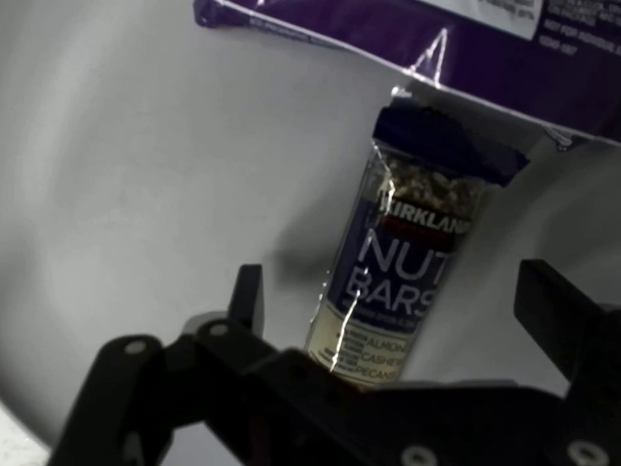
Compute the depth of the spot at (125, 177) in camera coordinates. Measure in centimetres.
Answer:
16.2 cm
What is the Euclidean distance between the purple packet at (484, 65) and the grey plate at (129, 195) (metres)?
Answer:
0.120 m
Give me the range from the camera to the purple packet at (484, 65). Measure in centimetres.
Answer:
12.1 cm
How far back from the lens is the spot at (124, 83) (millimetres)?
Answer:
151 mm
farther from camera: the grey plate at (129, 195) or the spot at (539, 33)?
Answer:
The grey plate at (129, 195)
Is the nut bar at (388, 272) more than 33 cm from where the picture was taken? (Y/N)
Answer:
N
